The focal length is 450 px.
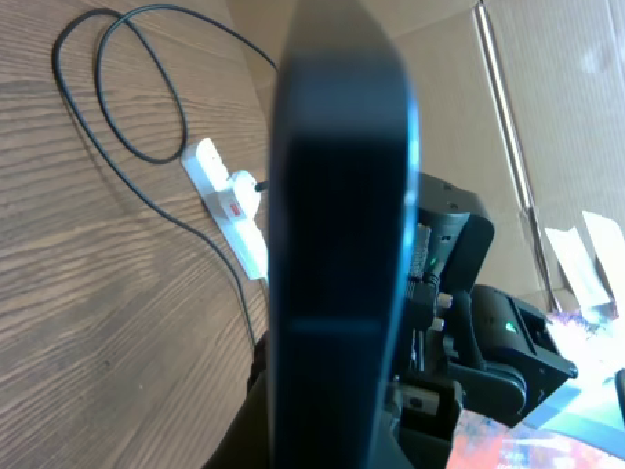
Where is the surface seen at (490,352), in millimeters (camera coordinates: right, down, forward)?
(102, 68, 261)

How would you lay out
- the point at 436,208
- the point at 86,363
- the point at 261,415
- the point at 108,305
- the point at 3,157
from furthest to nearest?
the point at 108,305
the point at 86,363
the point at 3,157
the point at 436,208
the point at 261,415

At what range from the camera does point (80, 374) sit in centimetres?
31.3

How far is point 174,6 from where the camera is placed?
2.056 feet

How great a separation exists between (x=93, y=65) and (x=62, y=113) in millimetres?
84

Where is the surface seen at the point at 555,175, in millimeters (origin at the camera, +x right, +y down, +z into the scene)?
(452, -109, 849)

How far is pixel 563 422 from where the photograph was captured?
297 millimetres

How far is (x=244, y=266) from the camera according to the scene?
24.53 inches

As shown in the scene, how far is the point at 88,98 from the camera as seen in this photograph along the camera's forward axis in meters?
0.402

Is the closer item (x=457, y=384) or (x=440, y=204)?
(x=457, y=384)

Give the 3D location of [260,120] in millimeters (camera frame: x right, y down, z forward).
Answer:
(-104, -225, 884)

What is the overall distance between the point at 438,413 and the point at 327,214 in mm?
195

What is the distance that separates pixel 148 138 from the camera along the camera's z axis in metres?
0.479

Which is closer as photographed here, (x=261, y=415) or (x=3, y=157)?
(x=261, y=415)

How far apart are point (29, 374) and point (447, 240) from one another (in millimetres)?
269

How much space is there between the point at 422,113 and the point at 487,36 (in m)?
0.170

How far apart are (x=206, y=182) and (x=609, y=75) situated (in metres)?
0.724

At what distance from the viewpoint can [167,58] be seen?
22.57 inches

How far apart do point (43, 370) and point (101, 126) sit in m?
0.228

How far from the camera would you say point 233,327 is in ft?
1.813

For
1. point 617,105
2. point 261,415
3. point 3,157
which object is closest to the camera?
point 261,415

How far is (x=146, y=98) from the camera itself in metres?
0.498

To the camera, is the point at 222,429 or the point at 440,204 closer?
the point at 440,204
